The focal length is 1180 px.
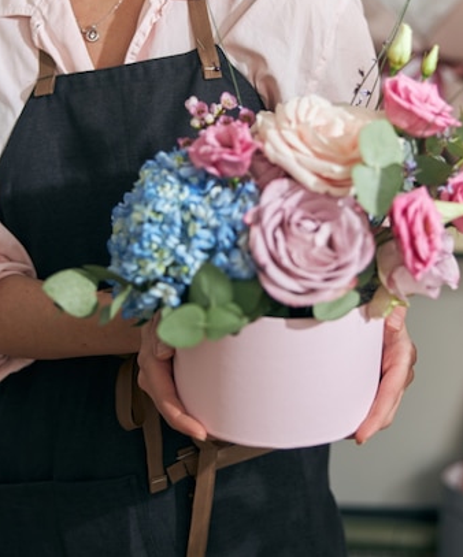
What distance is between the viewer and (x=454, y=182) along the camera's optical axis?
0.82 meters

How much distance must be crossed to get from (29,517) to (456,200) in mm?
655

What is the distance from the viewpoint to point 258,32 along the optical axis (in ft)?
3.84

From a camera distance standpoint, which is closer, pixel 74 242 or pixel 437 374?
pixel 74 242

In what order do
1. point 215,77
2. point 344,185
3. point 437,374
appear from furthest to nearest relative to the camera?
point 437,374 → point 215,77 → point 344,185

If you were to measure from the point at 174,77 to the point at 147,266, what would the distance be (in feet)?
1.44

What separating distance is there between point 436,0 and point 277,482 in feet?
4.95

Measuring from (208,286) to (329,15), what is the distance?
0.51 metres

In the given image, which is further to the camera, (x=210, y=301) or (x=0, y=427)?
(x=0, y=427)

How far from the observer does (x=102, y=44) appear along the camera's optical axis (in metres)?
1.23

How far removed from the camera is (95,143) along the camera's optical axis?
47.0 inches

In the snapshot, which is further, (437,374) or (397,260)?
(437,374)

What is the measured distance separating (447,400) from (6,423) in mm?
1824

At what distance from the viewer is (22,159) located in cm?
120

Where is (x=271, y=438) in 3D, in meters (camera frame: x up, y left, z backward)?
(-0.12, -0.03, -0.89)

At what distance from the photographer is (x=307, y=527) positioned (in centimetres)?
128

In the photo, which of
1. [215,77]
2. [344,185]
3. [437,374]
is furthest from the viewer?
[437,374]

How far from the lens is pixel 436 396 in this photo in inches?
115

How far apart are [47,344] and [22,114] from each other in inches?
9.4

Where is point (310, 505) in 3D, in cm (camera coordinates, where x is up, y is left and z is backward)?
(-25, -9, -128)

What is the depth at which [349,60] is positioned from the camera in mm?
1200

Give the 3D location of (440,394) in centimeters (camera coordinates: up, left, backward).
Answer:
(-29, -52, -293)

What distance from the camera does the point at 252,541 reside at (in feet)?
4.10
